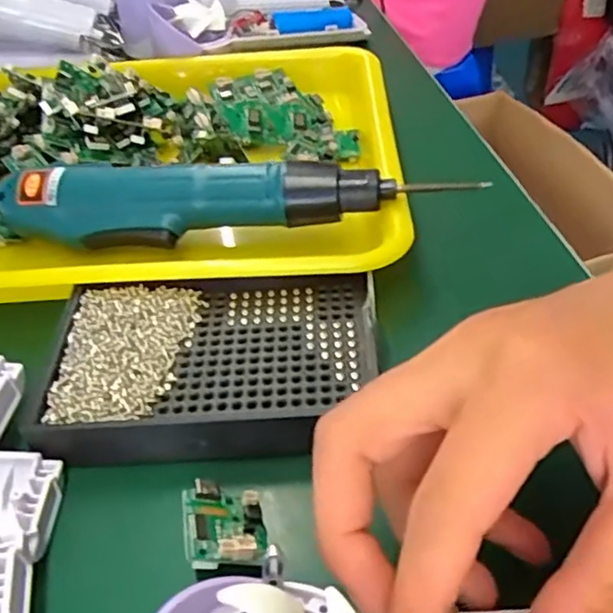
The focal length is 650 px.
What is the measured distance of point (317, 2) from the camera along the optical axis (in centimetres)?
56.3

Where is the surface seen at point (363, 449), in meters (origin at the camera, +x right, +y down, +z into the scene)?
(0.016, 0.039, 0.178)

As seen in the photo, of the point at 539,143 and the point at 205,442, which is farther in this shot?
the point at 539,143

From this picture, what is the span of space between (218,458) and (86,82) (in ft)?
1.019

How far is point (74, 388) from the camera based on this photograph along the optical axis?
263mm

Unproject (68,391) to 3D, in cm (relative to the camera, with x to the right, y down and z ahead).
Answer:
(-9.6, 3.4, 26.3)

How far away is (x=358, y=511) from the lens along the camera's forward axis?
0.177 meters

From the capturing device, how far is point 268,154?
15.97 inches

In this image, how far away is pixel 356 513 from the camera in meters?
0.176

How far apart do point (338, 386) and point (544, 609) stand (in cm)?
11.6

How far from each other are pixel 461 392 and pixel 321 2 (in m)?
0.486

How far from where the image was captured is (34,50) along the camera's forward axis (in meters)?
0.482

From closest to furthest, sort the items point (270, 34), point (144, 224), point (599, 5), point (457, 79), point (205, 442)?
point (205, 442), point (144, 224), point (270, 34), point (457, 79), point (599, 5)

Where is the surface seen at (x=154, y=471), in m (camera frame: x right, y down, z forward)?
(-0.060, 0.065, 0.257)

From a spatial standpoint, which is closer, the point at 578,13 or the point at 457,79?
the point at 457,79

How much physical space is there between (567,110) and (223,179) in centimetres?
157.0

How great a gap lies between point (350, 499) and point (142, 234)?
200mm

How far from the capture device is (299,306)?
29.8cm

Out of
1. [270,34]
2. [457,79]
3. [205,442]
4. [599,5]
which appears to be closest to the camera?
[205,442]

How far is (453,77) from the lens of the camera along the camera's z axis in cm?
108.0

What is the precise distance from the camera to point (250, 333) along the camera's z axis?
28.6 cm

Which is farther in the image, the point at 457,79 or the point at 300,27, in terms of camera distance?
the point at 457,79

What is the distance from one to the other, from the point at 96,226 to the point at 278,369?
0.132 m
